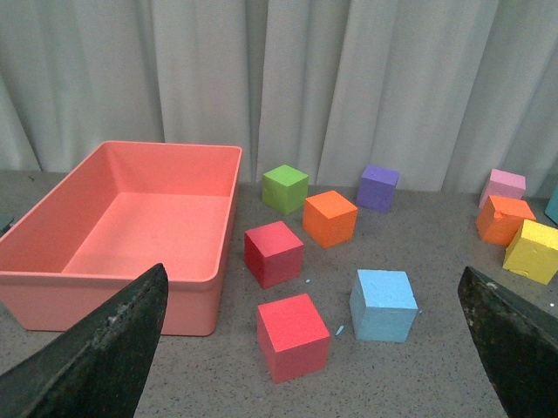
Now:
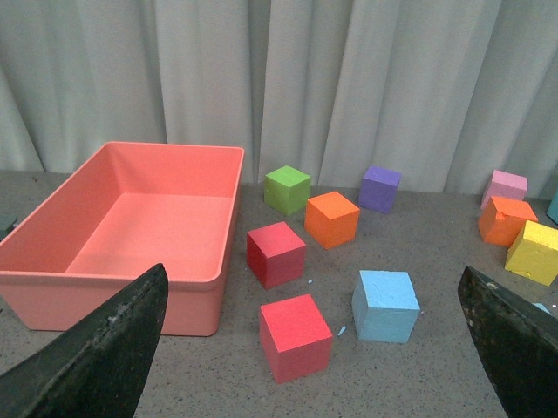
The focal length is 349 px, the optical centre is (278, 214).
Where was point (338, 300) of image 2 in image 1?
[336, 300]
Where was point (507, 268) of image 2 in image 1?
[505, 267]
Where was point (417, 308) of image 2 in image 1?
[414, 307]
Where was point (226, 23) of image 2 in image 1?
[223, 21]
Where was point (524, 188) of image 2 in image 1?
[522, 187]
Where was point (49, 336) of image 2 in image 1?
[46, 336]
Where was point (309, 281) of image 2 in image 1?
[307, 281]
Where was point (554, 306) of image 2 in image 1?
[551, 304]
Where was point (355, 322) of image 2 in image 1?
[353, 322]
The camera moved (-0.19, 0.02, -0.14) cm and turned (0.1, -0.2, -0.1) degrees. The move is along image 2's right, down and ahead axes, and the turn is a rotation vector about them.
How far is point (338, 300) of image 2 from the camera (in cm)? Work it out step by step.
In image 1: (336, 300)
Lens distortion: small
Without the rotation = (336, 300) rotated by (-0.1, 0.2, 0.1) degrees = (337, 301)
Disparity in x = 337 - 338 = -1 px, too small to triangulate
Estimated depth ≈ 47.1 cm
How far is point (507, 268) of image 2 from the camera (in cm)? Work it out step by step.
In image 1: (505, 267)
Lens distortion: small
Without the rotation = (505, 267) rotated by (-0.1, 0.2, 0.1) degrees = (507, 268)
Disparity in x = 507 - 507 = 0 px, too small to triangulate
Estimated depth ≈ 54.3 cm
